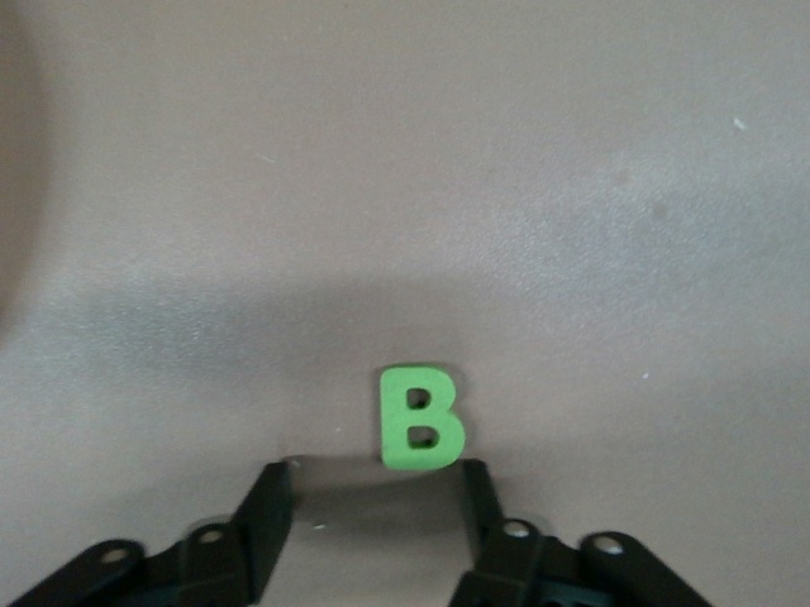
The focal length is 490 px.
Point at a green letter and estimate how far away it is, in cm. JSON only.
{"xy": [406, 416], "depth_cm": 14.8}
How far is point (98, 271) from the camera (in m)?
0.156
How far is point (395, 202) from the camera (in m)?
0.152
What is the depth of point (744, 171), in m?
0.148
